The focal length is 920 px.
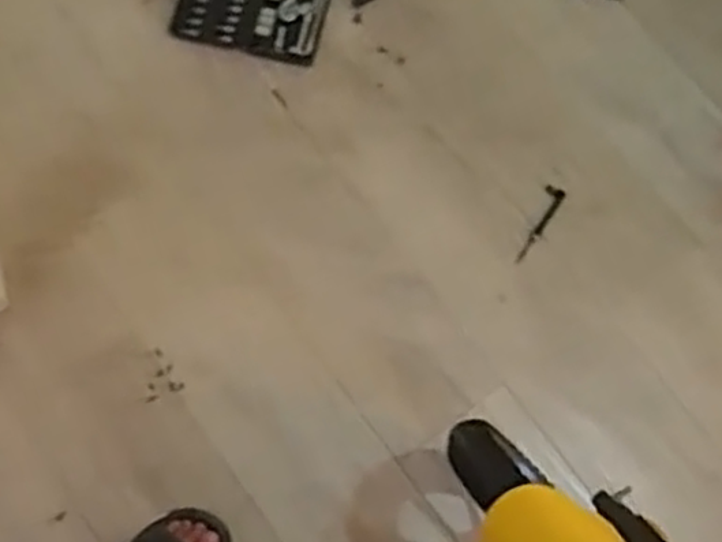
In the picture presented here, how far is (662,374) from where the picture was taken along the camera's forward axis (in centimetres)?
136.2

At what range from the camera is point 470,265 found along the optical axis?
1.40 m

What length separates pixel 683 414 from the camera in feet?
4.45

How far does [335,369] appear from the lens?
1.36m

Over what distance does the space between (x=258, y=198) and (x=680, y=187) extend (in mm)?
661

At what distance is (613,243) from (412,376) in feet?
1.22

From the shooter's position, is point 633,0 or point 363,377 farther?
point 633,0

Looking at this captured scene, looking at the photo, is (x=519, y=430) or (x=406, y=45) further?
(x=406, y=45)

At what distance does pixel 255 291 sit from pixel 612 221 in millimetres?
558

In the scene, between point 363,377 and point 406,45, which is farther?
point 406,45

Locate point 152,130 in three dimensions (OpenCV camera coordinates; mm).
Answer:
(-325, -219, 1449)

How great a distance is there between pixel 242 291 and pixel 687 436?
27.21 inches

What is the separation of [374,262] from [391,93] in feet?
0.95

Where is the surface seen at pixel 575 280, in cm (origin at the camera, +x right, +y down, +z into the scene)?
(32.5, 1.5, 139.3)

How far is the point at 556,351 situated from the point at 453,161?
0.34m

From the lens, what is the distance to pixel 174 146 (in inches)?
57.06

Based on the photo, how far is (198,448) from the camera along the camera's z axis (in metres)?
1.31

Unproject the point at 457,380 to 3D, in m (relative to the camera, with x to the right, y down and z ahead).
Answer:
(0.142, 0.160, 1.348)

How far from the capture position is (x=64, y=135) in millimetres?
1422

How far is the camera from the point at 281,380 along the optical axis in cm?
135.0

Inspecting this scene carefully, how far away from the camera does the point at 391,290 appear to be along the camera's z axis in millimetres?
1391
